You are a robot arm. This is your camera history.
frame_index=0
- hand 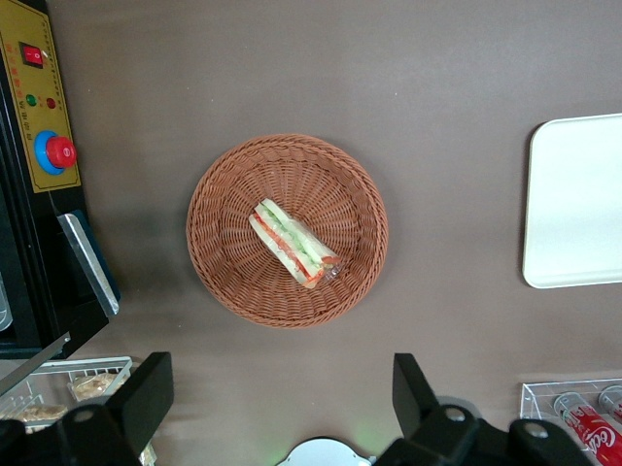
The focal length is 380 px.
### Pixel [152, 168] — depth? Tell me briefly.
Estimated at 0.578 m.

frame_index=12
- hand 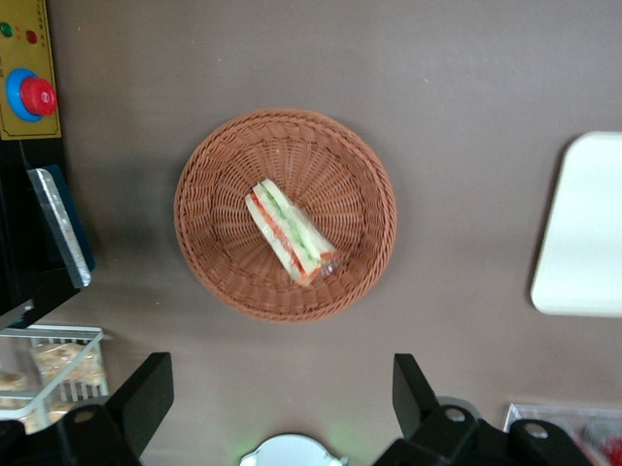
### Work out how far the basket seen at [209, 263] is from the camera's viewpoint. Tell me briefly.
0.538 m, roughly.

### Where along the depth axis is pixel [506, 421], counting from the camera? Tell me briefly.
That's 0.656 m.

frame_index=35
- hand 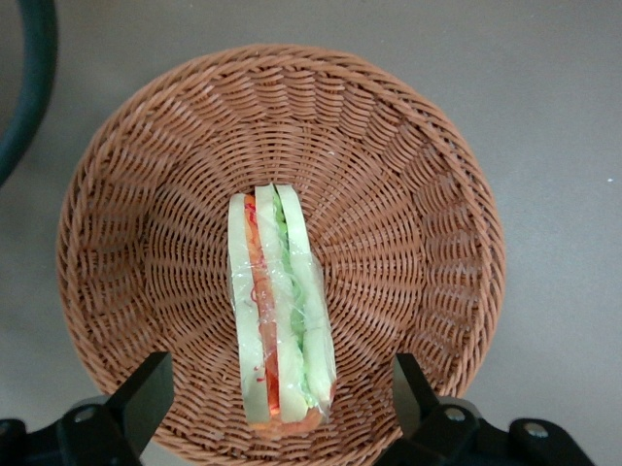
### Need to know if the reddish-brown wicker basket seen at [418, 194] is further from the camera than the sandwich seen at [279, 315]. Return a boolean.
true

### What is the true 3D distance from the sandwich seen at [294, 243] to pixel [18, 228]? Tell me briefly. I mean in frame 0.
About 0.332 m, straight-line.

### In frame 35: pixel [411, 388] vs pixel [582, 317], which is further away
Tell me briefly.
The farther one is pixel [582, 317].

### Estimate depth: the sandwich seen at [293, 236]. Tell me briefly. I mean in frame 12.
About 0.455 m from the camera.

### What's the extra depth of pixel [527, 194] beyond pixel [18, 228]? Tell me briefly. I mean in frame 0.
0.133 m behind.

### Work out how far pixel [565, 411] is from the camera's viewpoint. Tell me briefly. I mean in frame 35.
About 0.310 m from the camera.

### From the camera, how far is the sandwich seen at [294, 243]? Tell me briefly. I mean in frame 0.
I'd say 0.508 m.

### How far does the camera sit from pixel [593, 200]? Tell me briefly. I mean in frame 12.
0.522 m, roughly.

